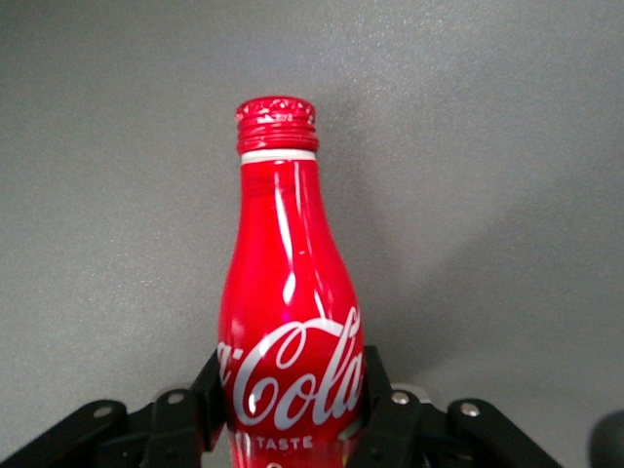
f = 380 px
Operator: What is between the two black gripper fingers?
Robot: A red Coca-Cola bottle is between the gripper fingers.
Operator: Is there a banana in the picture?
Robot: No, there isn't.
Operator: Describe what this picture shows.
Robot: A black robot gripper is around a shiny red bottle with white lettering, in front of a plain grey surface.
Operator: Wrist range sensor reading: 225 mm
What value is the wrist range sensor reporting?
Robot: 225 mm
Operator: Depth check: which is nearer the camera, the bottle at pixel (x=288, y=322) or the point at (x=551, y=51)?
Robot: the bottle at pixel (x=288, y=322)
